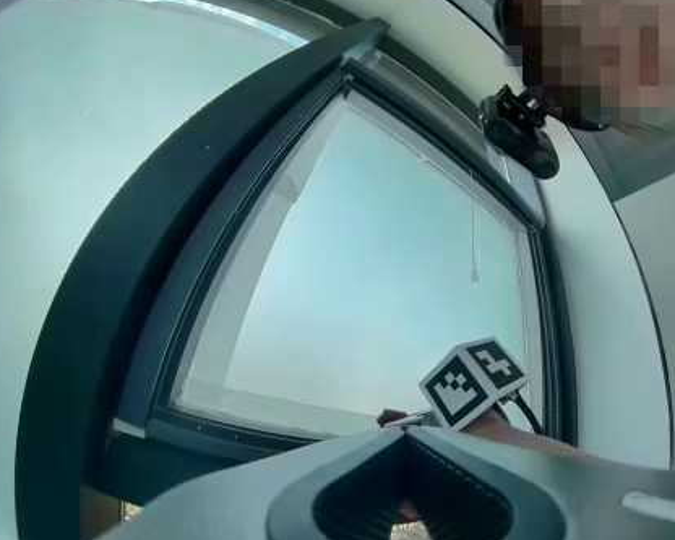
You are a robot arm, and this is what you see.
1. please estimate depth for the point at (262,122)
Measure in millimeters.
352 mm
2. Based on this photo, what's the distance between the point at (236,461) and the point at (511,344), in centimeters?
64.5 cm
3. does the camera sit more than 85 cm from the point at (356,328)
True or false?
false
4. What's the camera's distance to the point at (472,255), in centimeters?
57.1 cm
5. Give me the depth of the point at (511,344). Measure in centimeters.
51.4 cm
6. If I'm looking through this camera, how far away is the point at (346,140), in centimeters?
55.1 cm
